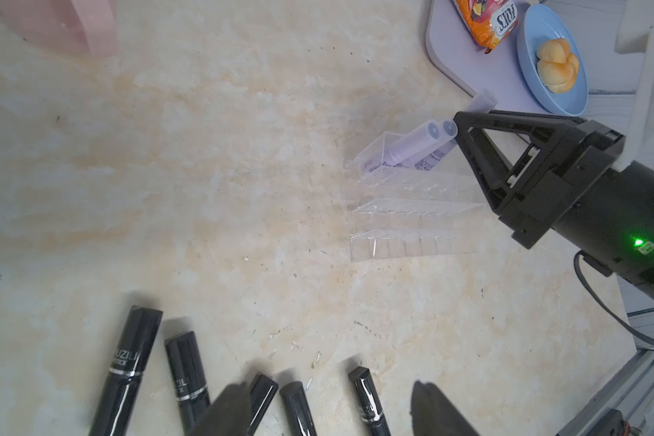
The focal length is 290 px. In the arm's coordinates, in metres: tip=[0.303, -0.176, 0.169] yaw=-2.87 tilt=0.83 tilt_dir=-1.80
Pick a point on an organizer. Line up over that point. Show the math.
Organizer: at (416, 238)
Going straight down, the gripper lands at: (230, 338)
Gap right in the picture ≈ 0.198 m
Gap up in the picture ≈ 0.090 m
Picture right, in the arm's axes = (cos(yaw), sin(yaw)) = (cos(-2.87), sin(-2.87)) = (-0.963, -0.268)
Picture up, in the arm's axes = (-sin(yaw), cos(yaw)) = (0.268, -0.963)
Move = gap right × picture right + gap up × picture up = 0.198 × (-0.963, -0.268) + 0.090 × (0.268, -0.963) = (-0.167, -0.140) m
Target = tip + move = (0.303, -0.176) + (-0.167, -0.140) = (0.136, -0.316) m
Distance to move = √((-0.167)² + (-0.140)²) = 0.218 m
Lined up to begin with (within 0.02 m)? 0.218 ≥ 0.02, so no
